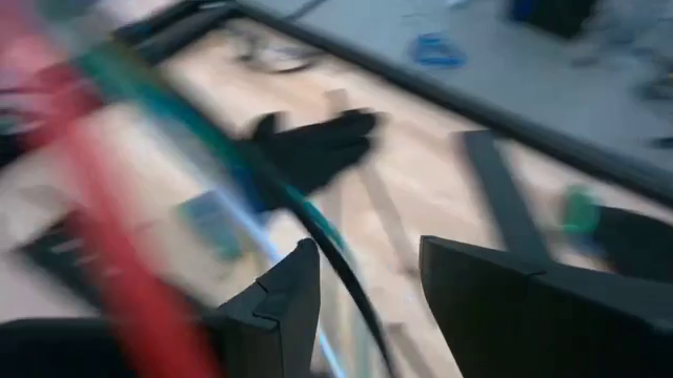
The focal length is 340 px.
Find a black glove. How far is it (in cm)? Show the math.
Pixel: (311, 151)
Edges: (311, 125), (313, 192)
Size in the image = sqrt((313 - 311)**2 + (192 - 125)**2) = 67 px
Real size ~ 7.5 cm
Depth = focal length * real size / size in the image = 340 * 7.5 / 67 = 38.1 cm
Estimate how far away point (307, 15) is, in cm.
202.8
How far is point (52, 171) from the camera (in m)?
0.35
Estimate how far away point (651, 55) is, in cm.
199.6
